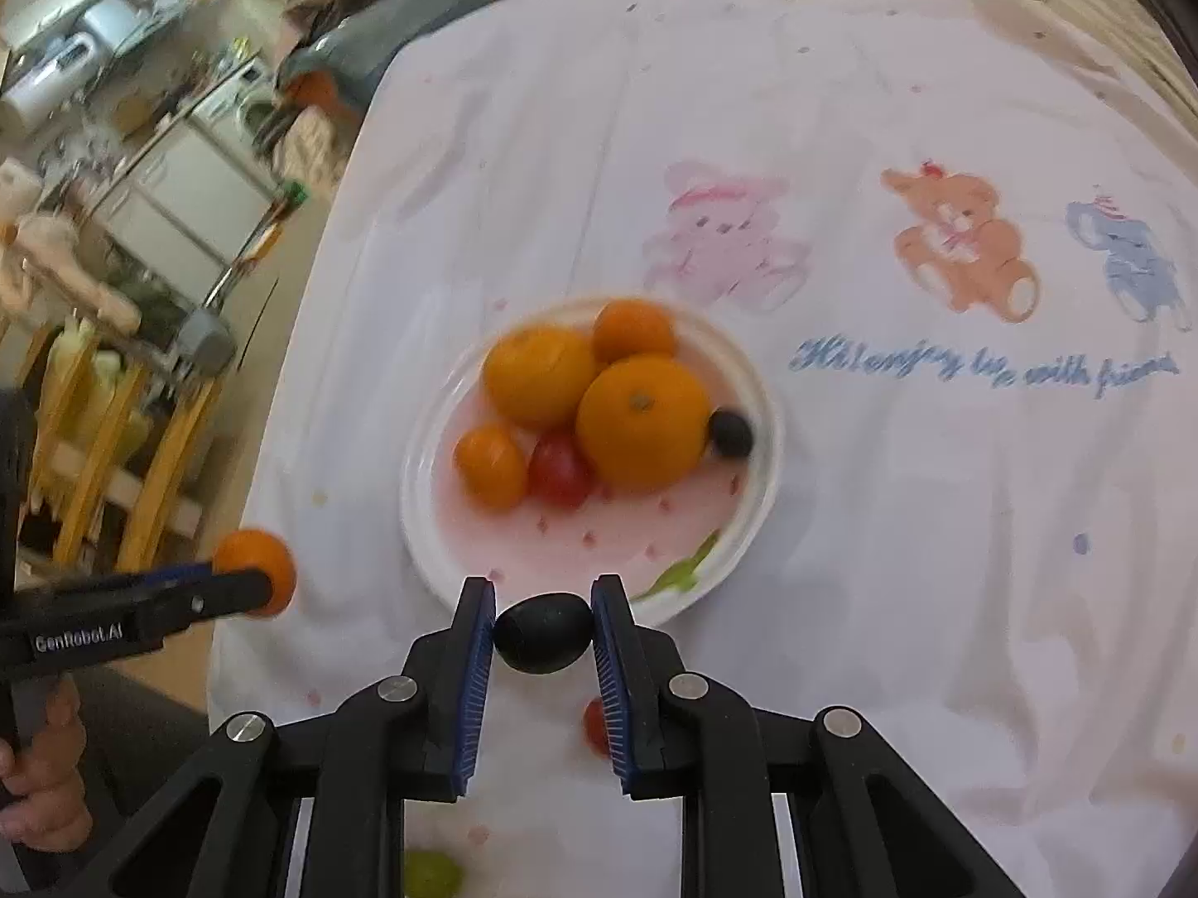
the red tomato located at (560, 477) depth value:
24 centimetres
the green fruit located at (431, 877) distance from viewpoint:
17 centimetres
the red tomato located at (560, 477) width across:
3 centimetres
